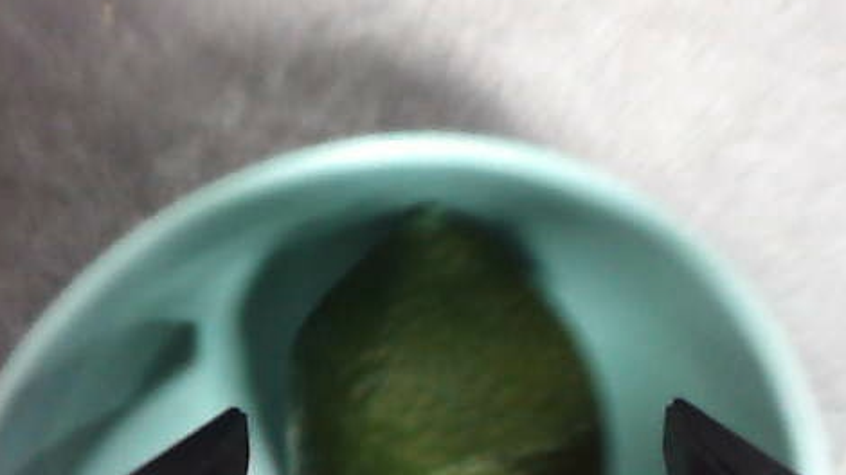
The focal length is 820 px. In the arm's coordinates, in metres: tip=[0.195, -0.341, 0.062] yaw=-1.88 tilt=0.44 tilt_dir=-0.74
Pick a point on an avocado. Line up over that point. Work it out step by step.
Avocado: pixel (447, 466)
Where the gripper would land: (466, 427)
Error right in the image ≈ -0.004 m
Error up in the image ≈ -0.003 m
Image right, in the arm's axes = (cos(yaw), sin(yaw)) = (cos(-1.88), sin(-1.88)) = (-0.304, -0.953)
Image up, in the arm's axes = (-sin(yaw), cos(yaw)) = (0.953, -0.304)
Move = error right · image right + error up · image up = -0.004 · (-0.304, -0.953) + (-0.003) · (0.953, -0.304) = (-0.002, 0.005) m
Goal = tip + move = (0.195, -0.341) + (-0.002, 0.005) = (0.193, -0.336) m
Length of the move = √((-0.002)² + 0.005²) = 0.005 m
Lined up to begin with (within 0.02 m)? 0.005 < 0.02, so yes
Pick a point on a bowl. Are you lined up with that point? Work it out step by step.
Bowl: pixel (681, 267)
Where the gripper would land: (466, 427)
Error right in the image ≈ 0.032 m
Error up in the image ≈ 0.024 m
Image right, in the arm's axes = (cos(yaw), sin(yaw)) = (cos(-1.88), sin(-1.88)) = (-0.304, -0.953)
Image up, in the arm's axes = (-sin(yaw), cos(yaw)) = (0.953, -0.304)
Move = error right · image right + error up · image up = 0.032 · (-0.304, -0.953) + 0.024 · (0.953, -0.304) = (0.013, -0.038) m
Goal = tip + move = (0.195, -0.341) + (0.013, -0.038) = (0.208, -0.379) m
Length of the move = √(0.013² + (-0.038)²) = 0.040 m
Lined up (within 0.02 m)? 0.040 ≥ 0.02, so no
